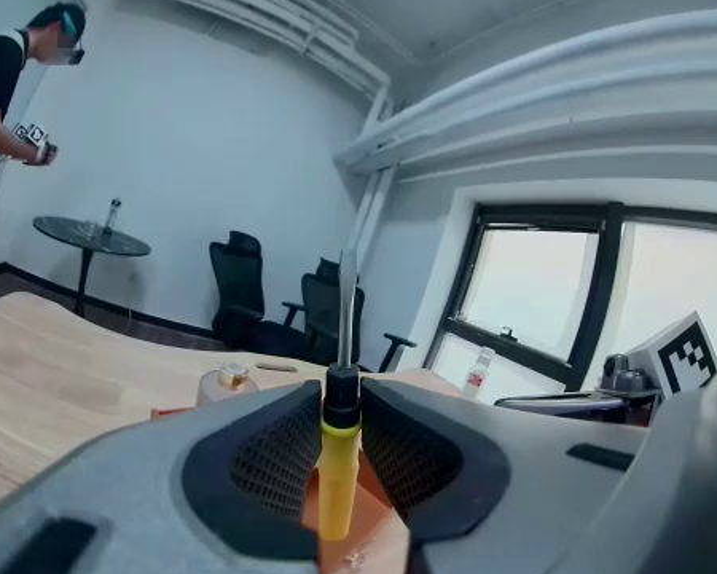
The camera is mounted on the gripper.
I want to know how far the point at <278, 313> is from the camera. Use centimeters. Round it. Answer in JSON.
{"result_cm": 217}
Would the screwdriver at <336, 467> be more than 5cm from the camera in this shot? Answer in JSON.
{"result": true}
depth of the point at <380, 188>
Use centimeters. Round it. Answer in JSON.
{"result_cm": 191}
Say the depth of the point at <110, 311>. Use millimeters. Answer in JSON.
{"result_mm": 1396}
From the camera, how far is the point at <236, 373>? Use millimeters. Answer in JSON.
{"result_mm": 222}
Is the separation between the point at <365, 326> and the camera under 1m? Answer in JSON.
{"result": false}
